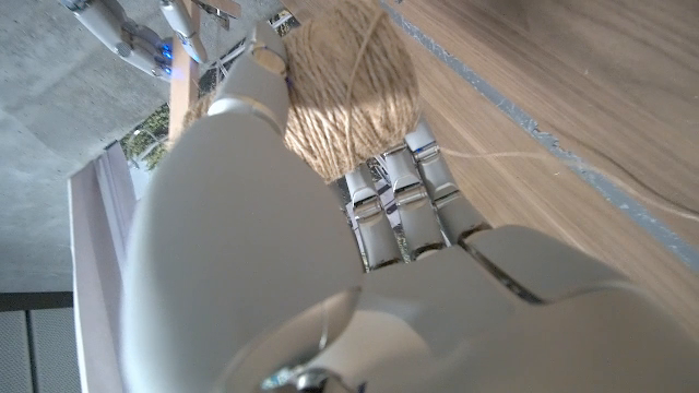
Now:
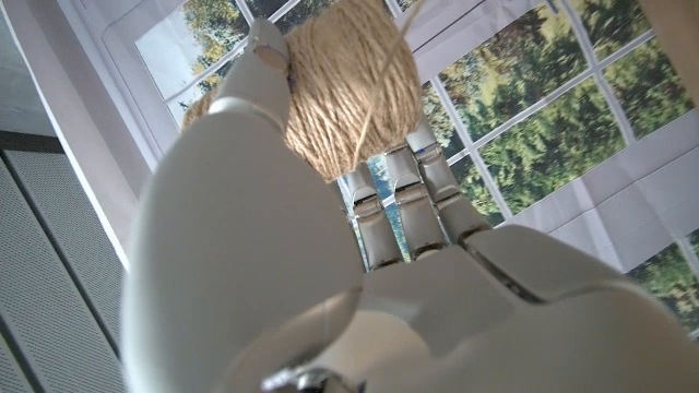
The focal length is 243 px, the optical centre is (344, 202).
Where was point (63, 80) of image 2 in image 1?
[94, 274]
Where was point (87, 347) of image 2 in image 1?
out of view
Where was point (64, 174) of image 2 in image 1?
[73, 327]
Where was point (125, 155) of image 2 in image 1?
[120, 331]
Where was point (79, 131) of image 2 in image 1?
[92, 313]
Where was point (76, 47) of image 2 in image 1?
[110, 250]
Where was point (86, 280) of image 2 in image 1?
out of view
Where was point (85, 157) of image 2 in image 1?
[89, 335]
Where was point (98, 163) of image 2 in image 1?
[98, 339]
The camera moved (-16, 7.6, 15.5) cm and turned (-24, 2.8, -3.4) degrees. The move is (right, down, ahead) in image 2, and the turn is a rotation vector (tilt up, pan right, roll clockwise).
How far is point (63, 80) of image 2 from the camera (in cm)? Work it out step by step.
Same point in image 1: (94, 274)
Lens distortion: small, but non-square pixels can throw off triangulation
Estimated depth: about 45.1 cm
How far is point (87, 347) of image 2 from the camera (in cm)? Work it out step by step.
Same point in image 1: out of view, so can't triangulate
Estimated depth: about 83.6 cm
